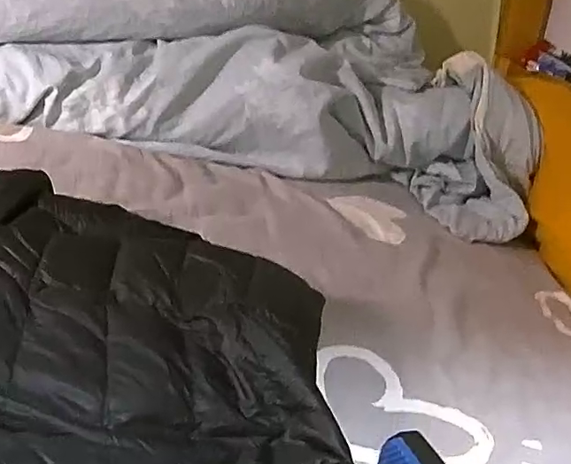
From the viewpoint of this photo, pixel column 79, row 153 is 0.575m away.
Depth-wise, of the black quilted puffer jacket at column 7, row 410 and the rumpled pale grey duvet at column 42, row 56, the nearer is the black quilted puffer jacket.
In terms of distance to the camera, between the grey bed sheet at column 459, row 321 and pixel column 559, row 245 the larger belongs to pixel column 559, row 245.
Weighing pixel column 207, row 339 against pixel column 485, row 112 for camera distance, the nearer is pixel column 207, row 339.
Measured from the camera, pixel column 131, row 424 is 0.248m away.
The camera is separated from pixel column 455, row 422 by 0.342m.
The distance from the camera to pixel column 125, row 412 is 0.250m.
